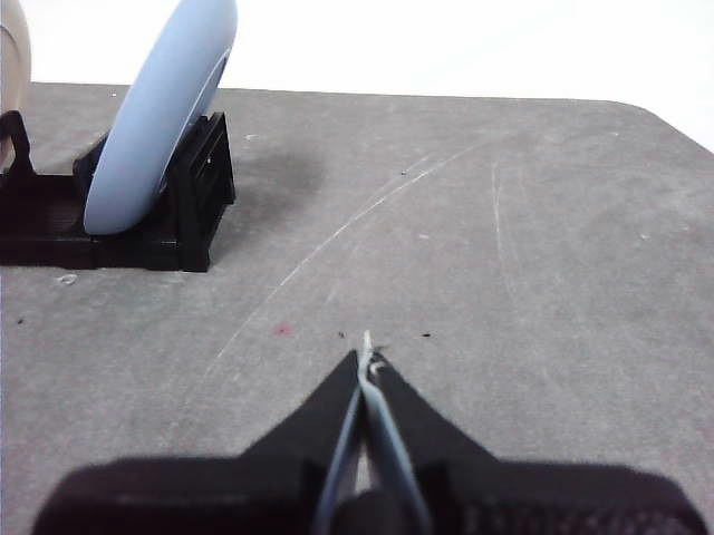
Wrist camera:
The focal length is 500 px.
**Order pixel column 50, row 464 and pixel column 41, row 100 by distance to the camera: which is closest?**
pixel column 50, row 464

**distance from camera to pixel column 259, row 70? Roughly is fine.**
~0.72 metres

**How distant is pixel column 50, row 464 from pixel column 556, row 438? Roughly is fine.**
~0.24 metres

**Check which of pixel column 621, row 112 and pixel column 556, row 438 is farther from the camera.**
pixel column 621, row 112

**Measure pixel column 259, row 70 to pixel column 41, row 100, straight line. Roughly is fine.**
~0.28 metres

